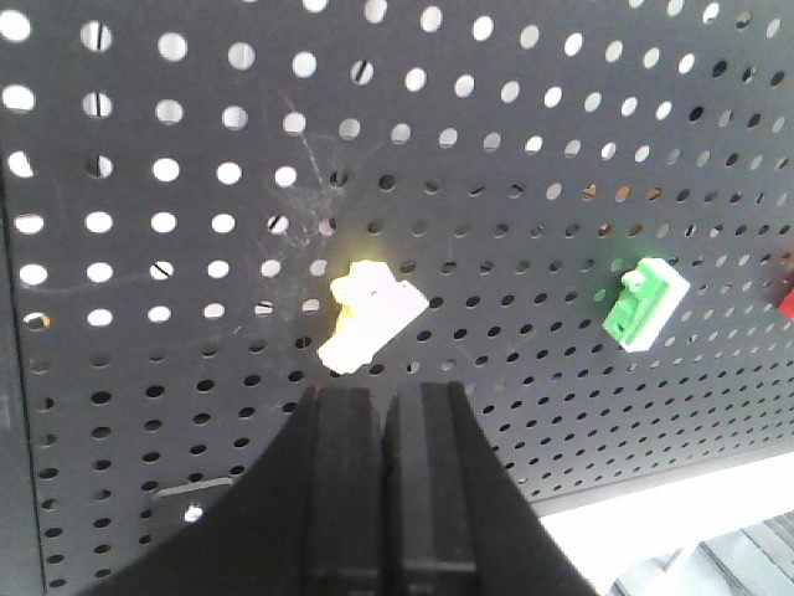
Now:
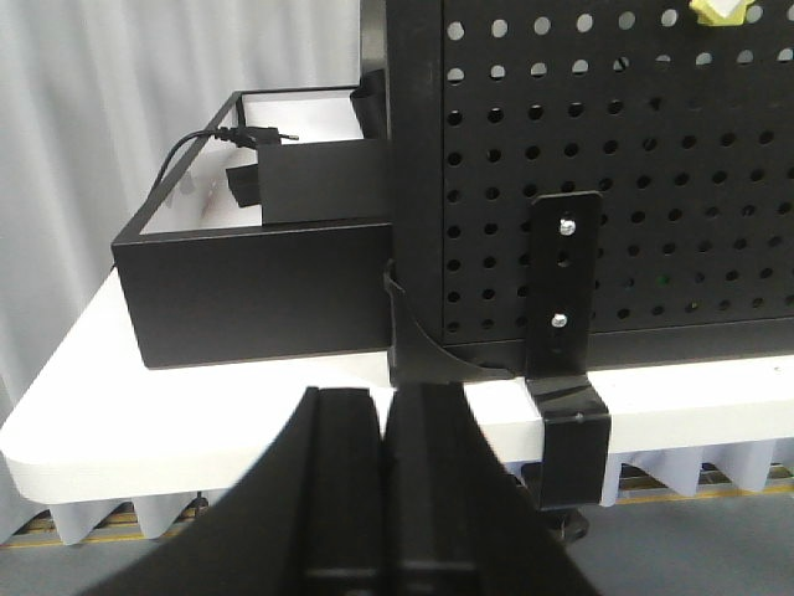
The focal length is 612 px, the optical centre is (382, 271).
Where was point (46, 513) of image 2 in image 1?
out of view
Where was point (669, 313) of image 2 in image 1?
hidden
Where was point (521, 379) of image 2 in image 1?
out of view
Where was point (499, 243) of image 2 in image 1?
[114, 531]
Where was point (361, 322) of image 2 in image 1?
out of view
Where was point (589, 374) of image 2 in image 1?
out of view
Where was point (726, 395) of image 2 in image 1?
out of view
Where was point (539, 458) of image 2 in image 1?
out of view
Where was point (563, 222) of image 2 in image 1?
[189, 510]
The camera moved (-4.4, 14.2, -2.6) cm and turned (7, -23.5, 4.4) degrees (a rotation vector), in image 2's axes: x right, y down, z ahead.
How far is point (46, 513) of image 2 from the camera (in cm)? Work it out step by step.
Match in image 1: out of view, so can't triangulate
Depth by eye ≈ 130.8 cm
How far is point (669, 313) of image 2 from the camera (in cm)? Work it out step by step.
Match in image 1: hidden, so can't triangulate
Depth by eye ≈ 28.5 cm
